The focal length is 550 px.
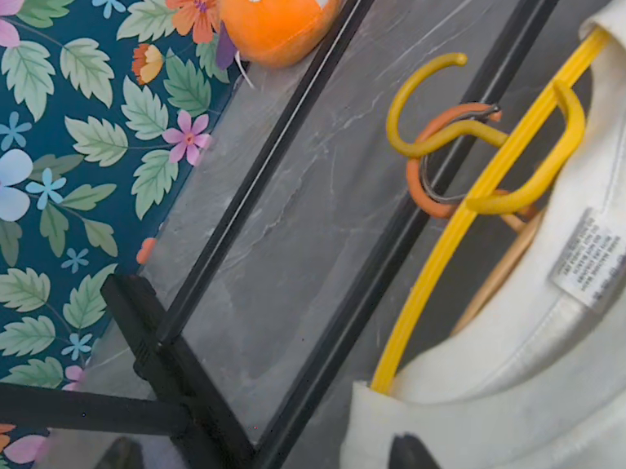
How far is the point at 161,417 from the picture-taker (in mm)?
417

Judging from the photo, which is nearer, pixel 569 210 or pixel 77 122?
pixel 569 210

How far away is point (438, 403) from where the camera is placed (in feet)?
0.742

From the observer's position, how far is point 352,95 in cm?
48.0

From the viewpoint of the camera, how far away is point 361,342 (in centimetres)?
40.9

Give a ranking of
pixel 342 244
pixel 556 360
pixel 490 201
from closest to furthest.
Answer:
1. pixel 556 360
2. pixel 490 201
3. pixel 342 244

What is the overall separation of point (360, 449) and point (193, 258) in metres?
0.349

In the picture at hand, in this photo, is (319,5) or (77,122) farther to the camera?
(77,122)

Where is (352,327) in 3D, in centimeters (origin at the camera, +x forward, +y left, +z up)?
(39.1, -2.5, -5.8)

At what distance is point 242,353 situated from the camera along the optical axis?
0.478 m

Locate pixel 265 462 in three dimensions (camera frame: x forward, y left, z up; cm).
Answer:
(39.7, 3.5, -14.3)

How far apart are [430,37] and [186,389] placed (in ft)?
1.106

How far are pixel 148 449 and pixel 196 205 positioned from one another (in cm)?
22.1

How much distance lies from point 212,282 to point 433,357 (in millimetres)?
322

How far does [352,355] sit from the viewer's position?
1.350 ft

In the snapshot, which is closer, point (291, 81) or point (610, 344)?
point (610, 344)

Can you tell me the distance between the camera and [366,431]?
0.234m

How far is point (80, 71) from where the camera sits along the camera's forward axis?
49.0 cm

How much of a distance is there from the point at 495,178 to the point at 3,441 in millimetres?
600

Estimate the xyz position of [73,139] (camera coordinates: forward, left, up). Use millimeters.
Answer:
(516, 237, 88)

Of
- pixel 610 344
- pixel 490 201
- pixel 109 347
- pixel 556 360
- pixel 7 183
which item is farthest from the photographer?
pixel 109 347

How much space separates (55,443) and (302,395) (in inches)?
14.62

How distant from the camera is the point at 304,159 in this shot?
49.5 cm
